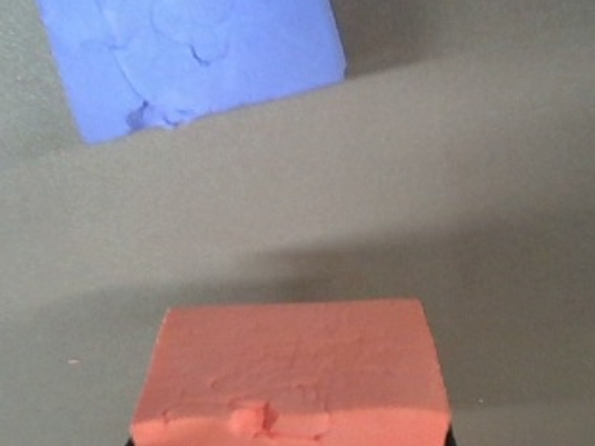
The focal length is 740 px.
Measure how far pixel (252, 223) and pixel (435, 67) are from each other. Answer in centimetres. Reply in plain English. Best guess: 7.4 cm.
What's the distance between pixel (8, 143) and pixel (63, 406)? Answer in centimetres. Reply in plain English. approx 9.1 cm
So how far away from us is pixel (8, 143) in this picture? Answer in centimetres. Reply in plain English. It's about 23.4 cm away.
